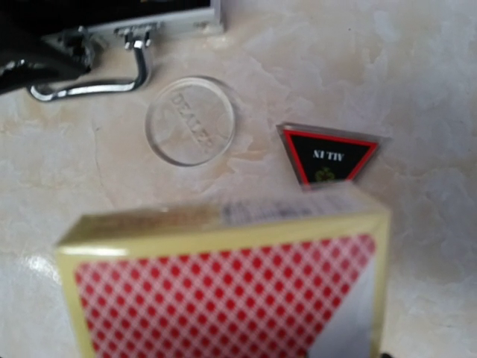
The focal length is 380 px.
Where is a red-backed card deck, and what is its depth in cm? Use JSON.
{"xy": [265, 277], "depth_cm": 7.1}
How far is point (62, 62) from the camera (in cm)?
22.5
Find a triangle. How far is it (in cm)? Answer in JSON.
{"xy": [325, 156], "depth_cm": 23.4}
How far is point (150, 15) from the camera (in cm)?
23.5
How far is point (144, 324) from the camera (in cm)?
7.1
